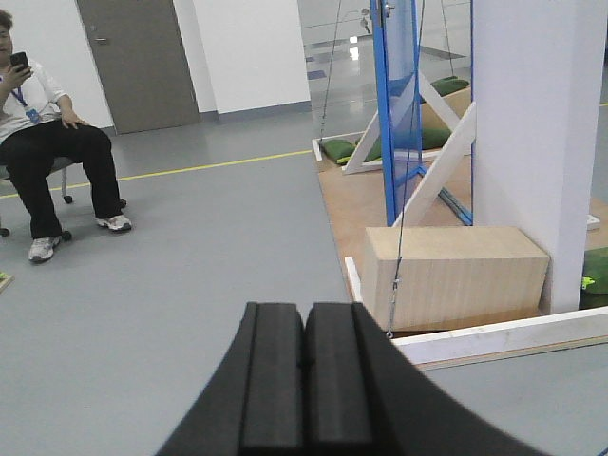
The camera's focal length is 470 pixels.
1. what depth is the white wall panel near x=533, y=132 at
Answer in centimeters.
approximately 135 centimeters
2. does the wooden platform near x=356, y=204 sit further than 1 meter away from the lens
yes
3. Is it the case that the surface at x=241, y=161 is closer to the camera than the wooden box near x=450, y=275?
no
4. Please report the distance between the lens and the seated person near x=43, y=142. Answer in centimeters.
approximately 244 centimeters
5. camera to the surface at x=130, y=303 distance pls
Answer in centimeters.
approximately 197 centimeters
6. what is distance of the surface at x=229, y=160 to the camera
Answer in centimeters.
approximately 375 centimeters
